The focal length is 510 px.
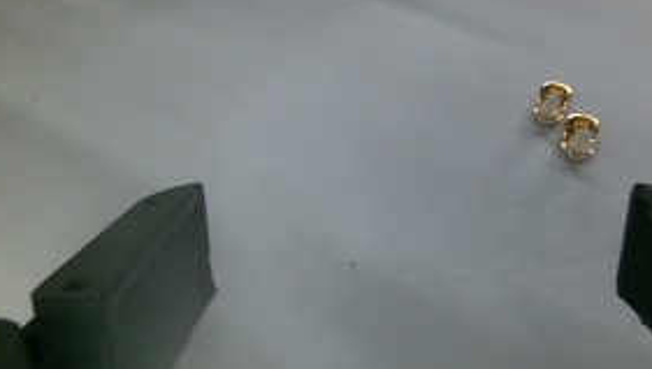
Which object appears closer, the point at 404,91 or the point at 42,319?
the point at 42,319

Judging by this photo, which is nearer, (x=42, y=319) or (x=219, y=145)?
(x=42, y=319)

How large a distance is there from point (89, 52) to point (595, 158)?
0.18 meters

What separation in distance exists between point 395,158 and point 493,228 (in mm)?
35

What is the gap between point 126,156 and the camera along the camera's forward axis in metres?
0.16

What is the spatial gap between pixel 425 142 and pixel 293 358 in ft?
0.23

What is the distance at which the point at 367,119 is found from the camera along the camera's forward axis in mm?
158

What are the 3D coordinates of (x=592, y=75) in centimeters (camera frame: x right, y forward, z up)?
(8.6, 15.4, 3.5)

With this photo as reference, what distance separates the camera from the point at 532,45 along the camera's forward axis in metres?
0.16

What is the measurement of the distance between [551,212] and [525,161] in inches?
0.68

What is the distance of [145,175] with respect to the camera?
0.16 m

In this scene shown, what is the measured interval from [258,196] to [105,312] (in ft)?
0.28

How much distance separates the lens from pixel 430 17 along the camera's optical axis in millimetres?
178

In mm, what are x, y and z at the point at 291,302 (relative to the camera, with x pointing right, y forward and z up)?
(-8, 130, -30)

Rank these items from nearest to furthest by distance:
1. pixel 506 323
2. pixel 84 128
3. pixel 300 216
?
pixel 506 323, pixel 300 216, pixel 84 128

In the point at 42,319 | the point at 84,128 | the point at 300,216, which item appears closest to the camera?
the point at 42,319

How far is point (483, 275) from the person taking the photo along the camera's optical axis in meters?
0.13

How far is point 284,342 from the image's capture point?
0.411ft

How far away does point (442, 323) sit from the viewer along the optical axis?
0.399 ft

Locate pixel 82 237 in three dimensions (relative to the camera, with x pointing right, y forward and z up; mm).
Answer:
(-69, 150, -15)

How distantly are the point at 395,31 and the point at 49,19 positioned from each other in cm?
13.7

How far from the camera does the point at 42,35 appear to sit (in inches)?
7.93

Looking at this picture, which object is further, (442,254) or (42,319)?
(442,254)
